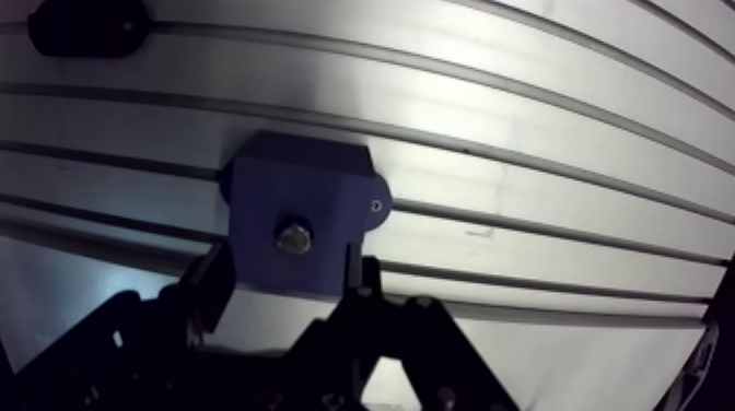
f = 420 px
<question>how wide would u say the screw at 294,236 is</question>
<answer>1.6 cm</answer>
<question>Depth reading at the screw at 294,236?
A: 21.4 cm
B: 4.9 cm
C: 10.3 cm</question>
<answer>A</answer>
